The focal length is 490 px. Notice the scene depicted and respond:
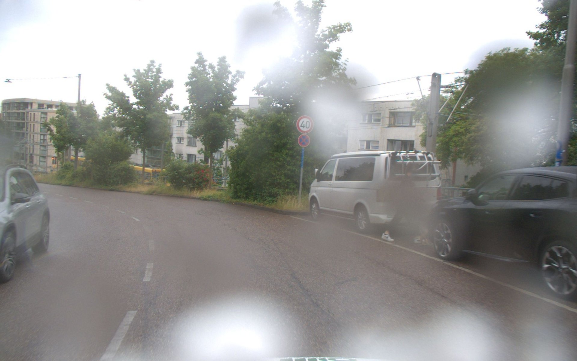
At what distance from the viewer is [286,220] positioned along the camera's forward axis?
15009 mm

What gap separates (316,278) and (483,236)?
106 inches

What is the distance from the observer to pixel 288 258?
894 cm

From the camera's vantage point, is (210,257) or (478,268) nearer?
(478,268)

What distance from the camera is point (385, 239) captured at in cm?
1077

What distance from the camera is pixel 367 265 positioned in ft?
26.9

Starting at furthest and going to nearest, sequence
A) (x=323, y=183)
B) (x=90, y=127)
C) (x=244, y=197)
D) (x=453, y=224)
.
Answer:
(x=90, y=127) > (x=244, y=197) > (x=323, y=183) > (x=453, y=224)

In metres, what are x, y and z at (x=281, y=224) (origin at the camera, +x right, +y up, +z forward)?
(-0.35, -1.31, 14.34)

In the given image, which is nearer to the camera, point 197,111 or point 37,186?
point 37,186

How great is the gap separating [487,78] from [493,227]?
2910 centimetres

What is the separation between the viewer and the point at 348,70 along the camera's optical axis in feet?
58.6

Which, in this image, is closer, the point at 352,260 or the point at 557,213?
the point at 557,213

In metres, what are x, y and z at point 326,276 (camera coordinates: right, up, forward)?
(0.51, -1.43, 7.36)

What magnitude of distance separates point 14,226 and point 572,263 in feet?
25.5

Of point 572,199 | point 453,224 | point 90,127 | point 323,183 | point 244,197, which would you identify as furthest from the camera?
point 90,127

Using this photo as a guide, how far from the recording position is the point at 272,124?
17800 millimetres

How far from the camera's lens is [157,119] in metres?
30.9

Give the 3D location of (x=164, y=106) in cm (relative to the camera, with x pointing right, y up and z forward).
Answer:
(-838, 440, 3152)

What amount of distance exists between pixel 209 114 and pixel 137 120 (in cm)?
887

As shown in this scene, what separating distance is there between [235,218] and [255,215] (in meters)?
1.11

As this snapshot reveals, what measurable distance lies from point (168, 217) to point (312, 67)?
728 centimetres

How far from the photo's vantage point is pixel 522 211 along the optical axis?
671 cm

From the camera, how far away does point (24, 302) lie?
19.8 feet
